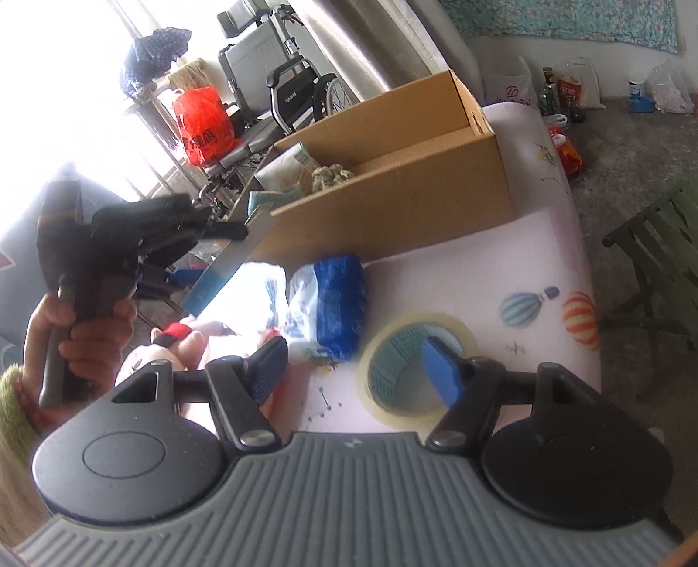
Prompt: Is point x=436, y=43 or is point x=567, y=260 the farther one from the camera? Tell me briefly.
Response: Point x=436, y=43, by depth.

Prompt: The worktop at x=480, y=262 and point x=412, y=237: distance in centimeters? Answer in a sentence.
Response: I'd say 8.6 centimeters.

